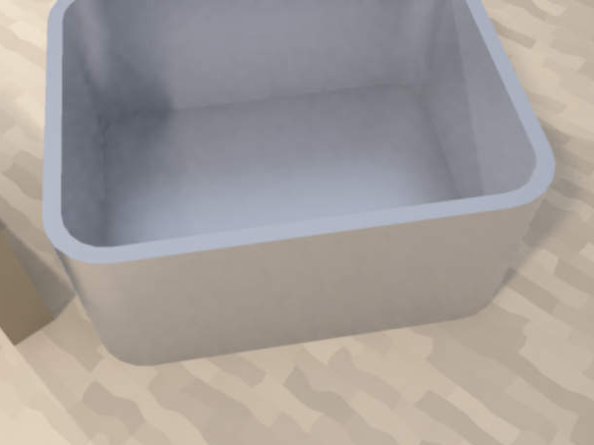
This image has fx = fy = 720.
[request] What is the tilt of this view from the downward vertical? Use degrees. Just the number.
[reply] 34
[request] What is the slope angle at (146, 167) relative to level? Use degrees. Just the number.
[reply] 0
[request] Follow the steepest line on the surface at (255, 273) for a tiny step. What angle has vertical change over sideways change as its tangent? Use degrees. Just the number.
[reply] 90
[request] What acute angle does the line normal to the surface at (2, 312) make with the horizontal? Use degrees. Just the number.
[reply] 0
